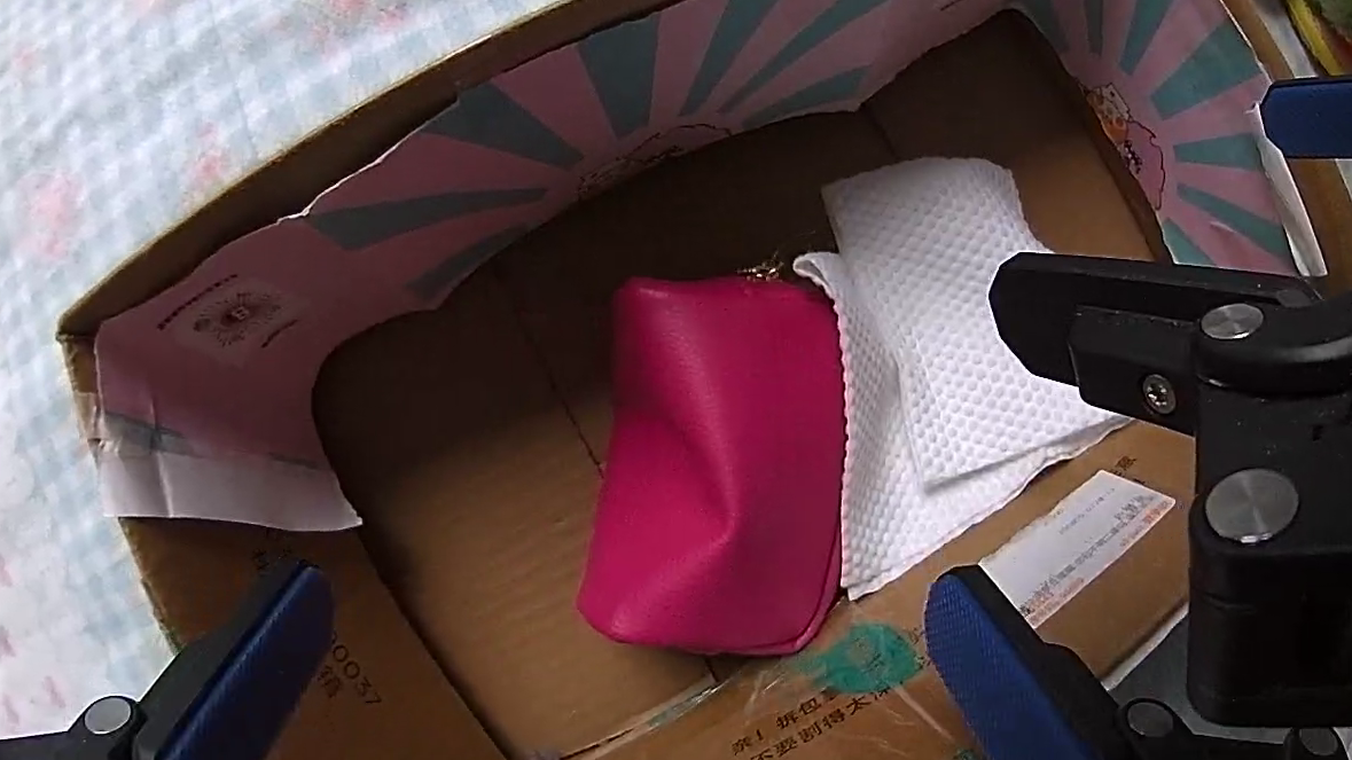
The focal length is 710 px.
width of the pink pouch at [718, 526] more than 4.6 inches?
nope
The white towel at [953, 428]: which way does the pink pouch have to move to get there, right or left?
right
